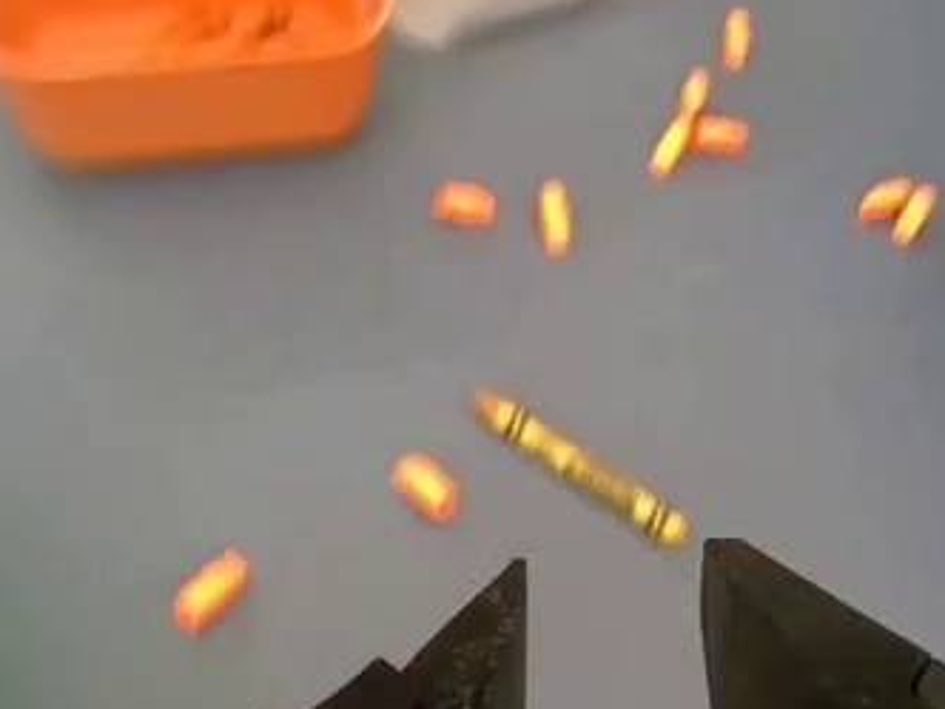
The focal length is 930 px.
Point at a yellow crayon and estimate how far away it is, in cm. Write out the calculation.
Location: (502, 414)
Edges: (473, 396), (685, 539)
Apparent size = √((685 - 473)² + (539 - 396)²) = 256 px
True size ≈ 9.3 cm
Distance = focal length × true size / apparent size = 930 × 9.3 / 256 = 33.8 cm
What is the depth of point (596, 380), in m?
0.358
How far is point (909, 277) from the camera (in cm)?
40.9
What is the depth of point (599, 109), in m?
0.431
